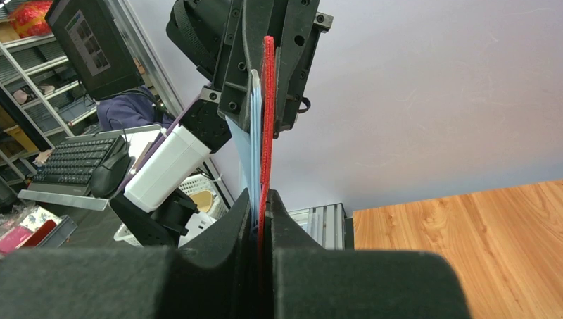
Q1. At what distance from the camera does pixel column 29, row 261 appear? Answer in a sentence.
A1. From the lens, pixel column 29, row 261 is about 0.032 meters away.

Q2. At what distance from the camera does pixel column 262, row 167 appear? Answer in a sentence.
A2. From the lens, pixel column 262, row 167 is about 0.118 meters away.

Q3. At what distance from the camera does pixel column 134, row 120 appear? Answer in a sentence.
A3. From the lens, pixel column 134, row 120 is about 1.313 meters away.

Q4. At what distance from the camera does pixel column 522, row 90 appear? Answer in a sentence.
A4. From the lens, pixel column 522, row 90 is about 0.595 meters away.

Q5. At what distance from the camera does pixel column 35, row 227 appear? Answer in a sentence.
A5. From the lens, pixel column 35, row 227 is about 2.871 meters away.

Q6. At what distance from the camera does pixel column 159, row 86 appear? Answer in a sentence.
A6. From the lens, pixel column 159, row 86 is about 0.678 meters away.

